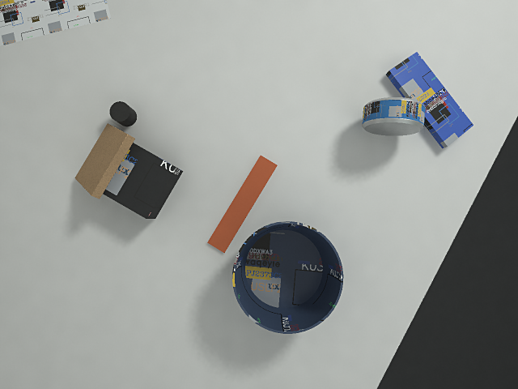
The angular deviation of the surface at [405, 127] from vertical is 1 degree.
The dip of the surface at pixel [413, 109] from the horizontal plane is 20 degrees.
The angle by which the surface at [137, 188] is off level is 0 degrees.
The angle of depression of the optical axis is 87 degrees.
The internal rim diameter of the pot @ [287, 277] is 142 mm.
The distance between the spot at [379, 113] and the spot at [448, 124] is 143 mm.
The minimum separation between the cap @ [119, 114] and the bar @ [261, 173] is 196 mm.
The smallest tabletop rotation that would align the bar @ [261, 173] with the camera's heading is 32 degrees.
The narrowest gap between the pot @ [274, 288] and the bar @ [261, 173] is 26 mm.
